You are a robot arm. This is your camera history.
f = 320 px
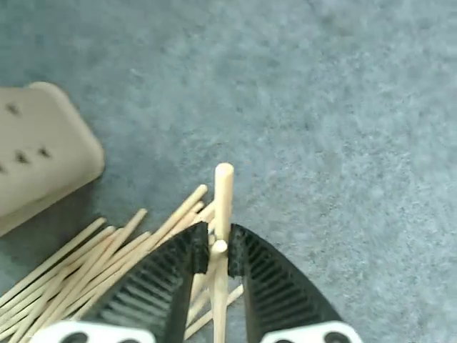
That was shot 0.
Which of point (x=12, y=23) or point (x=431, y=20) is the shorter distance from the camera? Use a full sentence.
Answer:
Between point (x=12, y=23) and point (x=431, y=20), the lens is nearest to point (x=431, y=20).
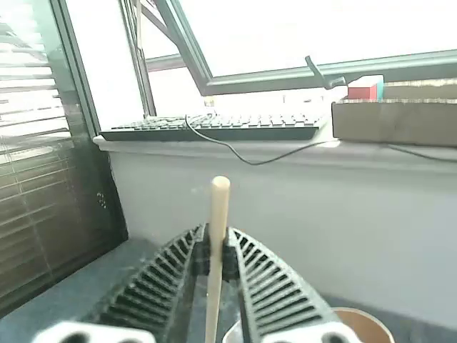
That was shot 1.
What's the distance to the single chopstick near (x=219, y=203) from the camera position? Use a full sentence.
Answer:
The single chopstick near (x=219, y=203) is at a depth of 117 millimeters.
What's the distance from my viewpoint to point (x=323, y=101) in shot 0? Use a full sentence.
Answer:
Relative to the camera, point (x=323, y=101) in shot 0 sits at a depth of 193 millimeters.
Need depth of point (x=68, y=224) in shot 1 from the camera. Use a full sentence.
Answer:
Point (x=68, y=224) in shot 1 is at a depth of 700 millimeters.
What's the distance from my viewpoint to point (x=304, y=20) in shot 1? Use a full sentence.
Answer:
Along the camera's viewing axis, point (x=304, y=20) in shot 1 is 728 millimeters out.
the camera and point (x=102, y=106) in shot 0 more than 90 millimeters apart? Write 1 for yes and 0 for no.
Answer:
1
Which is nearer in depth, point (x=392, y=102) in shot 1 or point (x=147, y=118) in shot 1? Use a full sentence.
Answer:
Between point (x=392, y=102) in shot 1 and point (x=147, y=118) in shot 1, the lens is nearest to point (x=392, y=102) in shot 1.
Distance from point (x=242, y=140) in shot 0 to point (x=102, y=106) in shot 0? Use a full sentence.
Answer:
The 3D distance between point (x=102, y=106) in shot 0 and point (x=242, y=140) in shot 0 comes to 95 millimeters.
